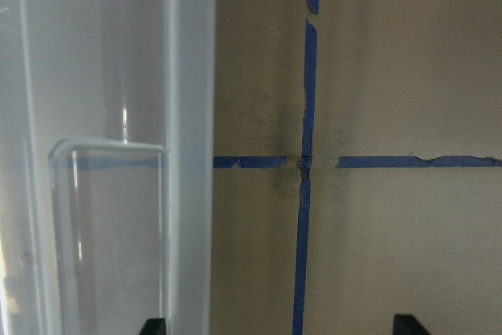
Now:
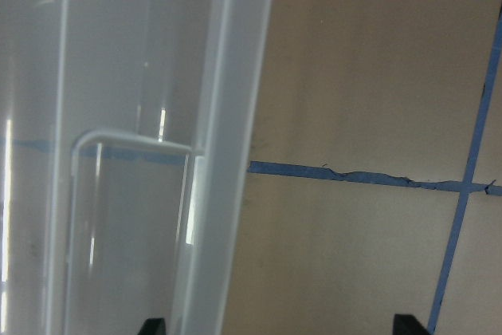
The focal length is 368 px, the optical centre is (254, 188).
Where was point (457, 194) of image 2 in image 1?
out of view
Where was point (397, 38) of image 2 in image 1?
[475, 21]
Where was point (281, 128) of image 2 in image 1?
[367, 121]
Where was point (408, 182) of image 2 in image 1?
[494, 161]
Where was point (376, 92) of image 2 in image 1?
[458, 76]
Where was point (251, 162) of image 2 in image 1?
[340, 157]
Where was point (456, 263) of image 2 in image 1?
out of view
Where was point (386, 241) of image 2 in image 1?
[475, 222]
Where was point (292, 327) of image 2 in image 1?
[387, 313]
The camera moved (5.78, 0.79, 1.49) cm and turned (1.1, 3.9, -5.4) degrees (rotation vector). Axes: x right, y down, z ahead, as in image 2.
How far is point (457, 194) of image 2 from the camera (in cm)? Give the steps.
In image 1: out of view, so can't triangulate
Depth by eye ≈ 35.0 cm
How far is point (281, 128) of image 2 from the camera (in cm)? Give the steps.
In image 1: (367, 121)
Lens distortion: small
Without the rotation = (367, 121) rotated by (-1.1, -3.9, 5.4) degrees = (345, 139)
Shift in x = 345 − 281 = 64 px
Pixels from centre = 345 − 254 = 91 px
Depth = (focal length × move right − pixels from centre × move ahead) ÷ shift = (368 × 5.78 − 91 × 1.49) ÷ 64 = (2127.04 − 135.59) ÷ 64 = 1991.45 ÷ 64 = 31.1 cm
